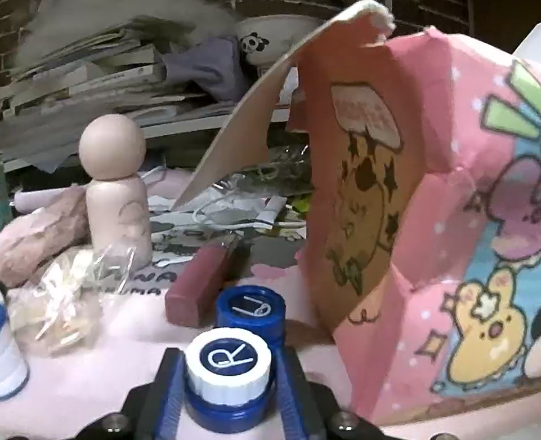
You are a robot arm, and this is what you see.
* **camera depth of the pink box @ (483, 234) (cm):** 8
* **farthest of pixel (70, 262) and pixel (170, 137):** pixel (170, 137)
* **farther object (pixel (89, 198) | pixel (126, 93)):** pixel (126, 93)
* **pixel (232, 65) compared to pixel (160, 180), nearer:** pixel (160, 180)
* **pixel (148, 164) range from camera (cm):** 36
